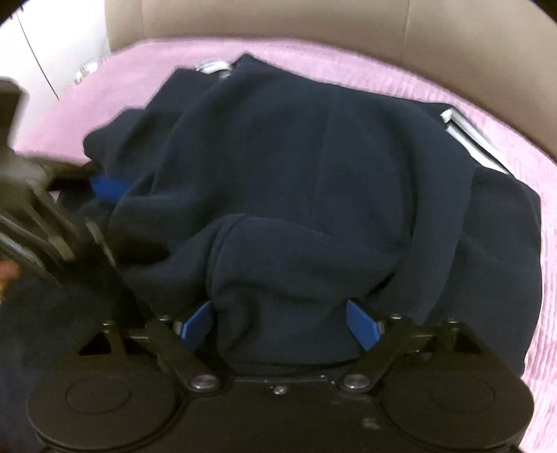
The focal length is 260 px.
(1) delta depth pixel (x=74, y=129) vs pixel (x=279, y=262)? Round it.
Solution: About 22 cm.
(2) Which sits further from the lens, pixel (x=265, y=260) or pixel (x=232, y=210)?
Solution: I'd go with pixel (x=232, y=210).
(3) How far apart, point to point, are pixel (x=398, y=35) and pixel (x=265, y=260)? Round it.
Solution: Straight line: 47 cm.
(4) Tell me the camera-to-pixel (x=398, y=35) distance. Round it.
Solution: 31 cm or so.
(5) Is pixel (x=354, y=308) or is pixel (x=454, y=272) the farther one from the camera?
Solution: The farther one is pixel (x=454, y=272).
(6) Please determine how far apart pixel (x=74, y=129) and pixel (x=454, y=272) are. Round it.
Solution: Around 60 cm.
